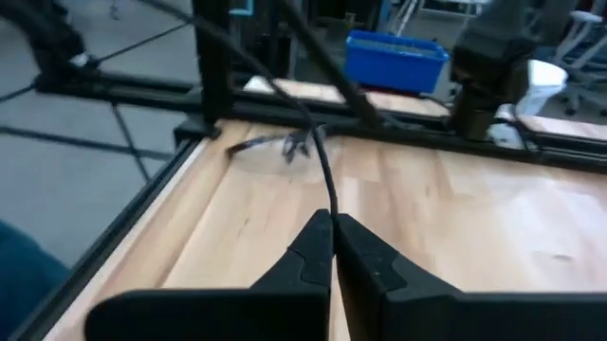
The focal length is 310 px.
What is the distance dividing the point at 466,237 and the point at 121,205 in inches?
54.11

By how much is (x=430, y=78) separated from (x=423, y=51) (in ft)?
0.604

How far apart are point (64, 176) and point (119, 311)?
5.769 ft

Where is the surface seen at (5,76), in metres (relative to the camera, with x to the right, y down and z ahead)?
(-2.139, -0.687, 2.174)

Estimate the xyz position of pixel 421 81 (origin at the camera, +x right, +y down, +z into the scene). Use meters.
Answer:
(0.658, -0.510, 1.721)

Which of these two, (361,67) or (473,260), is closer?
(473,260)

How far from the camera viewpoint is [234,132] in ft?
1.365

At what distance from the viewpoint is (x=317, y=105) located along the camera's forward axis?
0.464 meters

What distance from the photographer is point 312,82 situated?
2504 millimetres

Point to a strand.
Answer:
(332,195)

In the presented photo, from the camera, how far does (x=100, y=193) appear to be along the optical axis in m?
1.343

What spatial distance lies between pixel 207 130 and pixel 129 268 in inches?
8.27

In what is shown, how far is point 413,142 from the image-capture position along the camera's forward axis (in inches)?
16.81

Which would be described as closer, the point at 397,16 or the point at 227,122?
the point at 227,122

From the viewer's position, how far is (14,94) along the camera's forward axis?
1981mm

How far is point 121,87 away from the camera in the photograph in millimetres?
467

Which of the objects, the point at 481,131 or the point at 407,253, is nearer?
the point at 407,253

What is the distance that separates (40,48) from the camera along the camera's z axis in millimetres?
415
